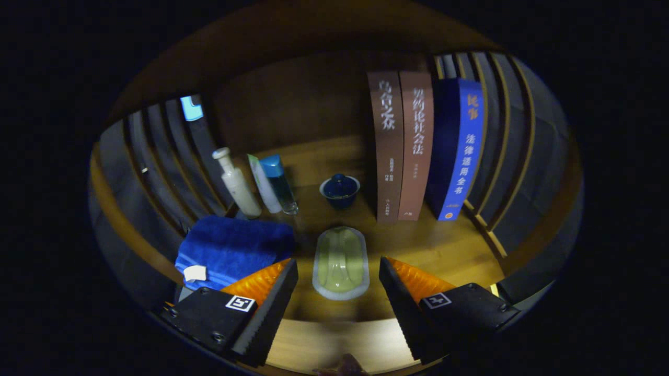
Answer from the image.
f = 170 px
Question: Compare the spot at [392, 250] with the spot at [383, 91]: which one is closer to the camera? Answer in a sentence.
Answer: It looks like the spot at [383, 91] is nearer.

Question: Range to the spot at [445, 110] in inches? Tell me briefly.
Answer: About 6.7 inches.

Question: How much farther away does the spot at [307, 93] sit than the spot at [409, 80] in inches? Tell me briefly.
Answer: About 5.8 inches.

